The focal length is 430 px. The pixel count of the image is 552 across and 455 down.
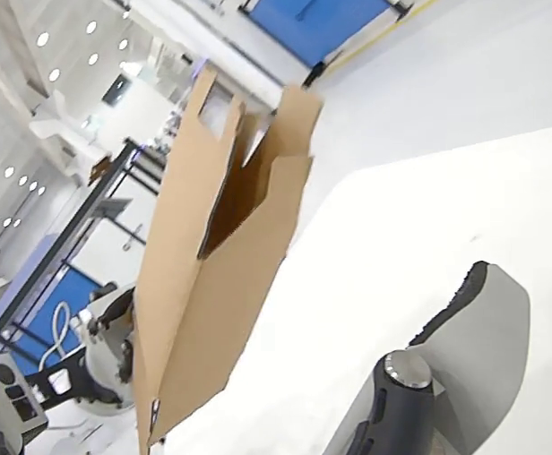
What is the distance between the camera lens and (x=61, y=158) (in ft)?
18.829

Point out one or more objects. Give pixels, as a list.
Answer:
- carton (211, 281)

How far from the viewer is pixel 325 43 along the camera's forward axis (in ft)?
12.869

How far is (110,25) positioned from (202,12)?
2379 mm

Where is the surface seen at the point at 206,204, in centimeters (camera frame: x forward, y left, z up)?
(16.2, 2.9, 0.9)

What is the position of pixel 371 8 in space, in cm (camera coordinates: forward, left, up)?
(347.1, -69.6, 169.1)

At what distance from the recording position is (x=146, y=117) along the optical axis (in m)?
5.534

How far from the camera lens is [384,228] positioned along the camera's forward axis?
23.98 inches

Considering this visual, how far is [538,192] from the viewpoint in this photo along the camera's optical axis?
43.7cm

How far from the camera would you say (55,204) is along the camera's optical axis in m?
5.754

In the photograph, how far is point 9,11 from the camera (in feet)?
13.335

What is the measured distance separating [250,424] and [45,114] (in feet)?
20.115

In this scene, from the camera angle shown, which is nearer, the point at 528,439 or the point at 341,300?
the point at 528,439

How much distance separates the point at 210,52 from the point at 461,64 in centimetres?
245.7

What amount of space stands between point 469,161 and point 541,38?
1706 mm

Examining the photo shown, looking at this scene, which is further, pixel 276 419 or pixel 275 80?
pixel 275 80

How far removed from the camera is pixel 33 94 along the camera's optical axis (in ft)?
17.434

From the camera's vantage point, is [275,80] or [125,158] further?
[275,80]
